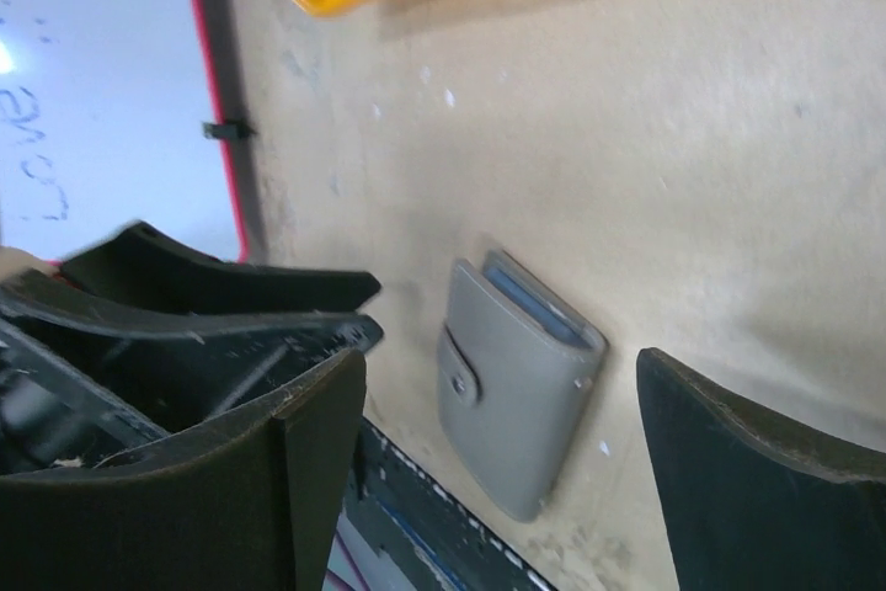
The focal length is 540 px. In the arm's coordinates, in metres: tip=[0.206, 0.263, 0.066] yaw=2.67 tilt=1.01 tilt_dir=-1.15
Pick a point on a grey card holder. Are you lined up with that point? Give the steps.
Grey card holder: at (519, 345)
Spot straight below the gripper: (635, 313)
Offset right in the picture ≈ -0.039 m
Offset up in the picture ≈ -0.020 m
Picture right, in the arm's axes = (cos(yaw), sin(yaw)) = (cos(2.67), sin(2.67)) = (-0.891, 0.454)
Picture up, in the arm's axes = (-sin(yaw), cos(yaw)) = (-0.454, -0.891)
Move = offset right × picture right + offset up × picture up = -0.039 × (-0.891, 0.454) + (-0.020) × (-0.454, -0.891) = (0.044, 0.000) m
Goal = tip + move = (0.206, 0.263) + (0.044, 0.000) = (0.250, 0.263) m
Distance to move = √(0.044² + 0.000²) = 0.044 m
Lined up (within 0.02 m)? 0.044 ≥ 0.02, so no
